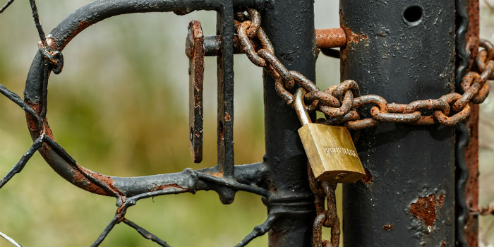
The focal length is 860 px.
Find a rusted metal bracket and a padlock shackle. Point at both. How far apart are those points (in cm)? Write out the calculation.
Rusted metal bracket: at (195, 87), depth ≈ 63.6 cm
Padlock shackle: at (300, 106), depth ≈ 63.5 cm
Gap in the image plane ≈ 7.9 cm
Depth gap = 63.6 - 63.5 = 0.1 cm
Total distance = √(gap in the image plane² + depth gap²) = √(7.9² + 0.1²) = 7.9 cm
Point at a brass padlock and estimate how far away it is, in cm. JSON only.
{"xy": [327, 147], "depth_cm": 62.8}
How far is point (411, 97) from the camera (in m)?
0.66
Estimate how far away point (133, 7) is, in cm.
62.0
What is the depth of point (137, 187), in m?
0.65
